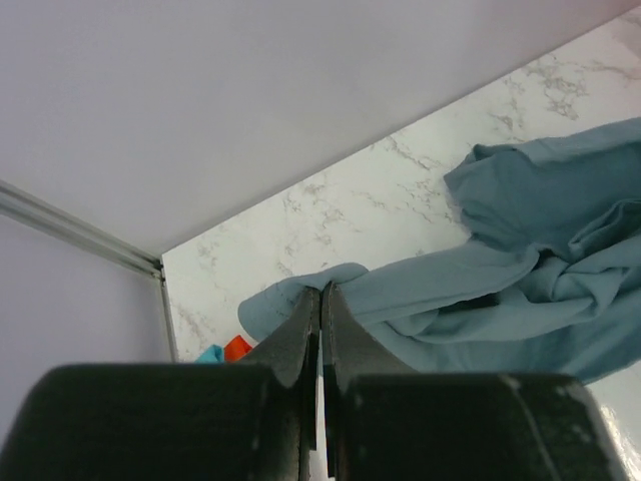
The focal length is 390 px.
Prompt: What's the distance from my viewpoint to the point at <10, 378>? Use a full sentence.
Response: The picture puts the point at <10, 378> at a depth of 44.8 centimeters.

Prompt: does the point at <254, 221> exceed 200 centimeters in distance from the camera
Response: No.

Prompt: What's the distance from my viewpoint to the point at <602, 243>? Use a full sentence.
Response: As far as I can tell, the point at <602, 243> is 44.0 centimeters from the camera.

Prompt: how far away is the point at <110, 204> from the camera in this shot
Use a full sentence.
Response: The depth of the point at <110, 204> is 62.2 centimeters.

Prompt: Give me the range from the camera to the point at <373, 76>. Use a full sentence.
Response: The camera sees the point at <373, 76> at a depth of 58.1 centimeters.

